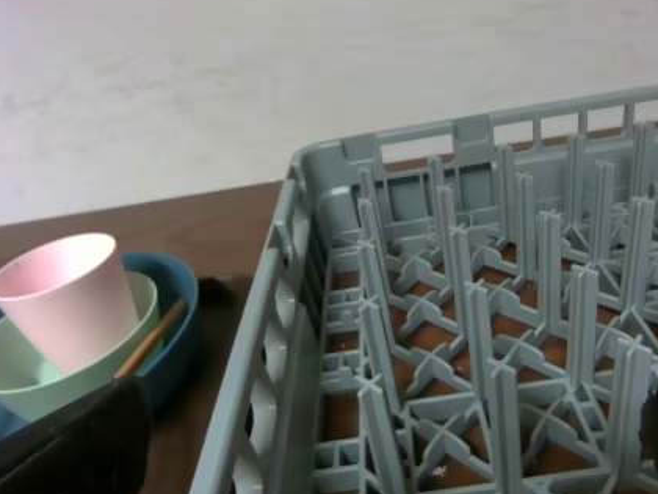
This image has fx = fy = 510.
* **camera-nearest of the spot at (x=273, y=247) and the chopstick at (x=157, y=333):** spot at (x=273, y=247)
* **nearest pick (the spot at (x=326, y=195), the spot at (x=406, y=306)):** spot at (x=406, y=306)
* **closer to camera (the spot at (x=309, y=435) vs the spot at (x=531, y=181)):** spot at (x=309, y=435)
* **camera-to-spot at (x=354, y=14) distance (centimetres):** 53.5
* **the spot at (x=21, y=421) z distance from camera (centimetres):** 36.9
